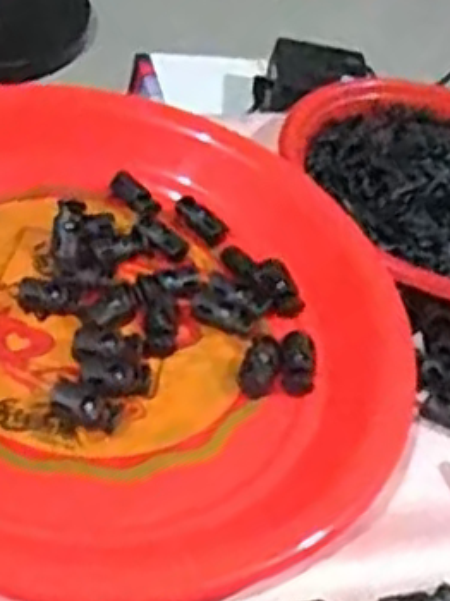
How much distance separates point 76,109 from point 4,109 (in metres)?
0.034

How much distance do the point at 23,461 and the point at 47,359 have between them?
44mm

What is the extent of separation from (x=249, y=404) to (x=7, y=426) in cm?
9.5

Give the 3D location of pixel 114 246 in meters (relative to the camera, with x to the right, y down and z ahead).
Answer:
(-0.048, -0.023, 0.435)

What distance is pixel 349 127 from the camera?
52.6 centimetres

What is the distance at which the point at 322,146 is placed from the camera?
51.5 centimetres

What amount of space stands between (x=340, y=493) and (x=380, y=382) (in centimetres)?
5.7

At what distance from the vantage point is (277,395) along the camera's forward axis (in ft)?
1.343

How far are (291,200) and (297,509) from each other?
159 mm

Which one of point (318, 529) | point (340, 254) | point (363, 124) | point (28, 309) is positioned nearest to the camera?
point (318, 529)

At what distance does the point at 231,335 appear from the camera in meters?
0.422

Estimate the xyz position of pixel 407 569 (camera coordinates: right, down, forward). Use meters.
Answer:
(0.061, 0.091, 0.366)

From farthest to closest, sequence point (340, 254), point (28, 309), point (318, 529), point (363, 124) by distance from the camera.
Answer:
point (363, 124) → point (340, 254) → point (28, 309) → point (318, 529)

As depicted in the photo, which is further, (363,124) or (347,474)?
(363,124)

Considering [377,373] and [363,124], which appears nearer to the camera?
[377,373]

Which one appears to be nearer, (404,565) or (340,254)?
(404,565)

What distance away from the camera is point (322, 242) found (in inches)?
17.91

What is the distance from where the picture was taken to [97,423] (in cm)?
37.6

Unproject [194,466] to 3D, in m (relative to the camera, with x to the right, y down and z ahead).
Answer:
(-0.012, 0.060, 0.380)

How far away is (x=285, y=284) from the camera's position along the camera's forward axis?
446 mm

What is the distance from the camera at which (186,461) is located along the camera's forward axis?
0.381 meters

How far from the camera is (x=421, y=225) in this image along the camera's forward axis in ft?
1.592

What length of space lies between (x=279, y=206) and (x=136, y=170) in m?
0.068
